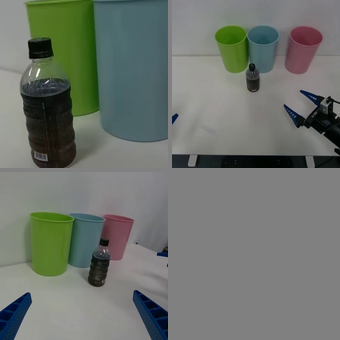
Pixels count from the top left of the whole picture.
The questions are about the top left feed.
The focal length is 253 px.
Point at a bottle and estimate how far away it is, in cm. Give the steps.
Location: (48, 105)
Edge pixels: (23, 107), (71, 100)
Size in pixels = √((71 − 23)² + (107 − 100)²) = 49 px
Physical size ≈ 6.5 cm
Depth = focal length × physical size / size in pixels = 253 × 6.5 / 49 = 33.6 cm
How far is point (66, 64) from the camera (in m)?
0.460
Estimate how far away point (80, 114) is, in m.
0.517
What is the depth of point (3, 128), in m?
0.495
